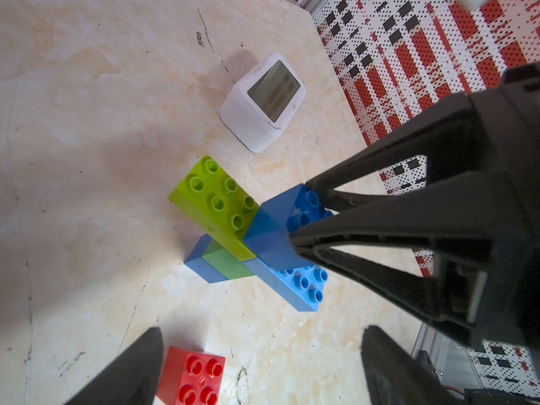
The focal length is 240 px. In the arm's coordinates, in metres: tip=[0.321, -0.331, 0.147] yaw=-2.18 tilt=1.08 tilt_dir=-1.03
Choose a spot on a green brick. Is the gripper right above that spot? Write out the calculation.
Green brick: at (224, 263)
Spot straight below the gripper: (162, 337)
Offset right in the picture ≈ 0.021 m
Offset up in the picture ≈ 0.048 m
Picture right, in the arm's axes = (cos(yaw), sin(yaw)) = (cos(-2.18), sin(-2.18)) = (-0.572, -0.820)
Picture up, in the arm's axes = (-sin(yaw), cos(yaw)) = (0.820, -0.572)
Move = offset right × picture right + offset up × picture up = 0.021 × (-0.572, -0.820) + 0.048 × (0.820, -0.572) = (0.027, -0.045) m
Goal = tip + move = (0.321, -0.331) + (0.027, -0.045) = (0.348, -0.376) m
Length of the move = √(0.027² + (-0.045)²) = 0.052 m
Lined up (within 0.02 m)? 0.052 ≥ 0.02, so no
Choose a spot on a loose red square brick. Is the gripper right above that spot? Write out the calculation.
Loose red square brick: at (191, 378)
Spot straight below the gripper: (162, 337)
Offset right in the picture ≈ 0.012 m
Offset up in the picture ≈ -0.023 m
Picture right, in the arm's axes = (cos(yaw), sin(yaw)) = (cos(-2.18), sin(-2.18)) = (-0.572, -0.820)
Picture up, in the arm's axes = (-sin(yaw), cos(yaw)) = (0.820, -0.572)
Move = offset right × picture right + offset up × picture up = 0.012 × (-0.572, -0.820) + (-0.023) × (0.820, -0.572) = (-0.026, 0.003) m
Goal = tip + move = (0.321, -0.331) + (-0.026, 0.003) = (0.295, -0.328) m
Length of the move = √((-0.026)² + 0.003²) = 0.026 m
Lined up (within 0.02 m)? 0.026 ≥ 0.02, so no
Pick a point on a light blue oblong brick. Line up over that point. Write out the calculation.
Light blue oblong brick: at (301, 286)
Spot straight below the gripper: (162, 337)
Offset right in the picture ≈ 0.056 m
Offset up in the picture ≈ 0.029 m
Picture right, in the arm's axes = (cos(yaw), sin(yaw)) = (cos(-2.18), sin(-2.18)) = (-0.572, -0.820)
Picture up, in the arm's axes = (-sin(yaw), cos(yaw)) = (0.820, -0.572)
Move = offset right × picture right + offset up × picture up = 0.056 × (-0.572, -0.820) + 0.029 × (0.820, -0.572) = (-0.008, -0.063) m
Goal = tip + move = (0.321, -0.331) + (-0.008, -0.063) = (0.313, -0.394) m
Length of the move = √((-0.008)² + (-0.063)²) = 0.064 m
Lined up before the move (within 0.02 m)? 0.064 ≥ 0.02, so no
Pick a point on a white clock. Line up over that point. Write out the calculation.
White clock: at (263, 102)
Spot straight below the gripper: (162, 337)
Offset right in the picture ≈ 0.057 m
Offset up in the picture ≈ 0.233 m
Picture right, in the arm's axes = (cos(yaw), sin(yaw)) = (cos(-2.18), sin(-2.18)) = (-0.572, -0.820)
Picture up, in the arm's axes = (-sin(yaw), cos(yaw)) = (0.820, -0.572)
Move = offset right × picture right + offset up × picture up = 0.057 × (-0.572, -0.820) + 0.233 × (0.820, -0.572) = (0.158, -0.180) m
Goal = tip + move = (0.321, -0.331) + (0.158, -0.180) = (0.479, -0.511) m
Length of the move = √(0.158² + (-0.180)²) = 0.240 m
Lined up before the move (within 0.02 m)? 0.240 ≥ 0.02, so no
